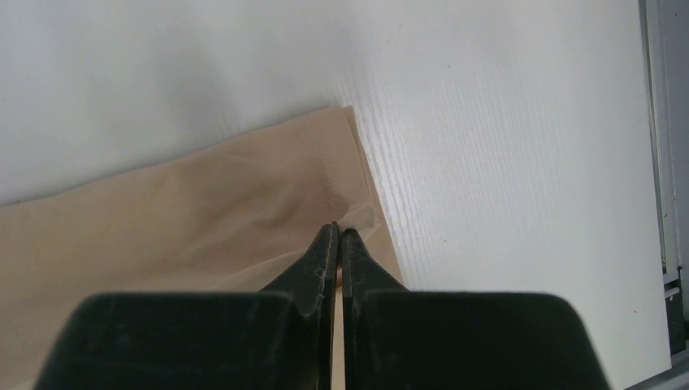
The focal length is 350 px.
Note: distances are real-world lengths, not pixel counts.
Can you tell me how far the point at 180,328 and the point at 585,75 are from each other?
0.30 m

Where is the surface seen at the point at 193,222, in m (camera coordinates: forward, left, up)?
(0.207, 0.090, -0.015)

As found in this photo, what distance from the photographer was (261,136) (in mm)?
208

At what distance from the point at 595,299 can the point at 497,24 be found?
0.23 m

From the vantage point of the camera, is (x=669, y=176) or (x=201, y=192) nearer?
(x=201, y=192)

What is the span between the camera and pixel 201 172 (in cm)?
20.5

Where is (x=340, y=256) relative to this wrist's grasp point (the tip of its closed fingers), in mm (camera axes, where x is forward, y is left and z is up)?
(-39, -1, -2)

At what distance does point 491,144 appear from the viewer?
243mm

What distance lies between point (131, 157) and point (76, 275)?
7.4cm

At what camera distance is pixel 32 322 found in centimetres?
19.9

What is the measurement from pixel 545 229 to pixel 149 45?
0.956 feet

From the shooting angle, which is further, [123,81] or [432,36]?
[432,36]

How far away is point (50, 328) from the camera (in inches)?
7.92

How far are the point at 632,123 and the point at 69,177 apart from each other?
38.2 centimetres

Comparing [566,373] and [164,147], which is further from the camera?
[164,147]

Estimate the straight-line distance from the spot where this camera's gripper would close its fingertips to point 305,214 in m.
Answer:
0.07

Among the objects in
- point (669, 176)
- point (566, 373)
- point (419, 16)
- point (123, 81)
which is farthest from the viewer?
point (669, 176)

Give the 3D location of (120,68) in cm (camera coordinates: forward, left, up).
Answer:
(19.5, 12.6, 7.1)

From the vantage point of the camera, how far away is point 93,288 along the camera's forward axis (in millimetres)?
202

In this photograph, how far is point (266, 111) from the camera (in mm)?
213

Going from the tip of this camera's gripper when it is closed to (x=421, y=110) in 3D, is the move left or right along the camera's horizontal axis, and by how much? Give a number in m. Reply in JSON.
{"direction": "right", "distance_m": 0.052}

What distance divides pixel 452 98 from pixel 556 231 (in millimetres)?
133

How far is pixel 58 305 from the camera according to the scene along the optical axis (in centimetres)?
20.0

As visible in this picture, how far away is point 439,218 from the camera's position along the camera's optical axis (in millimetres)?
247

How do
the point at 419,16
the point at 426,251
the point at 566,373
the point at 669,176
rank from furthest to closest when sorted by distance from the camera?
the point at 669,176 > the point at 426,251 > the point at 419,16 > the point at 566,373

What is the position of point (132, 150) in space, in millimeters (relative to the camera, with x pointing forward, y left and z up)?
(203, 125, 27)

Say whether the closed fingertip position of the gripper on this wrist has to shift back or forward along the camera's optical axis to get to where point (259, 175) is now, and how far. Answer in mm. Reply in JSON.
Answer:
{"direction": "forward", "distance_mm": 59}
